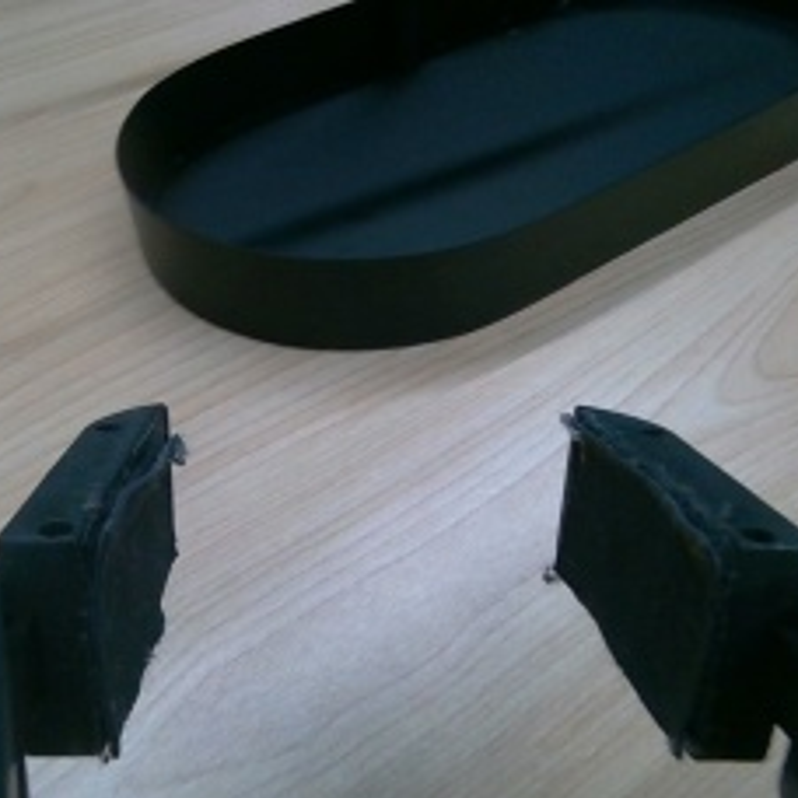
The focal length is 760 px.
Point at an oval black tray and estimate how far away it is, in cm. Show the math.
Location: (407, 159)
Opposite edges: (124, 173), (768, 173)
Size in the image = 768 - 124 = 644 px
True size ≈ 20.8 cm
Distance = focal length * true size / size in the image = 760 * 20.8 / 644 = 24.5 cm
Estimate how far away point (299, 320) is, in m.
0.204
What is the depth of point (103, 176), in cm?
28.7
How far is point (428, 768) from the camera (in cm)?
13.5
